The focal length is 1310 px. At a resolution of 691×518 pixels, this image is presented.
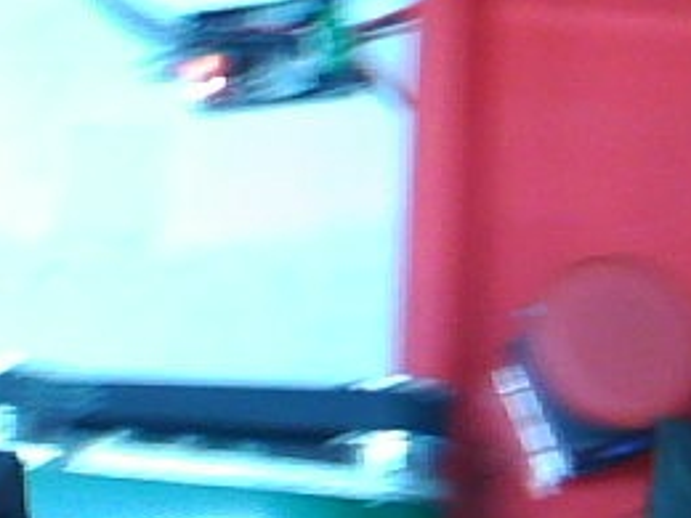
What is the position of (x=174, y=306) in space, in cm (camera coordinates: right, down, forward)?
(-4.8, 1.3, 36.7)

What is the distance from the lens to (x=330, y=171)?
14.99 inches

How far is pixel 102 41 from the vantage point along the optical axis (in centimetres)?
39.5

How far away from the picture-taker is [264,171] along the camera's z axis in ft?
1.249

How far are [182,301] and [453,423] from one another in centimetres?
10.6

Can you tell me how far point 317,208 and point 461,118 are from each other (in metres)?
0.051

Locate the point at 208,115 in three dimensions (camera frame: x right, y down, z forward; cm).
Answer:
(-4.1, -4.3, 38.7)

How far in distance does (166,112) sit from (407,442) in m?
0.148

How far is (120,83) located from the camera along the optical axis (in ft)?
1.281

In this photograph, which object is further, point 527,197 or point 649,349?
point 527,197

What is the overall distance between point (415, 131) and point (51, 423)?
0.122 metres

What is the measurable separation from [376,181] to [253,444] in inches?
4.39

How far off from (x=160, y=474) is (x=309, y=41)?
15.3 centimetres

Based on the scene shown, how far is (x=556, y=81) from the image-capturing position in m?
0.382

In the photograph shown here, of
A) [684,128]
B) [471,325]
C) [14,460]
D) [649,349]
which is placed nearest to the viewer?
[14,460]

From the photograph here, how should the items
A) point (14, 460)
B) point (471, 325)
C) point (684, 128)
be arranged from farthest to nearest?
point (684, 128) > point (471, 325) > point (14, 460)

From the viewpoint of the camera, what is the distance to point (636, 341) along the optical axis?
280 millimetres

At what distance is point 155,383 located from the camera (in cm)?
30.0

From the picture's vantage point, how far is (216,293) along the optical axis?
1.210 ft

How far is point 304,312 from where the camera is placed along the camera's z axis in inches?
14.45

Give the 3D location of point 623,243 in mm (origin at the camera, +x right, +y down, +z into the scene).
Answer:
(77, -5, 364)

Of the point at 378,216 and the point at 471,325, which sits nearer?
the point at 471,325
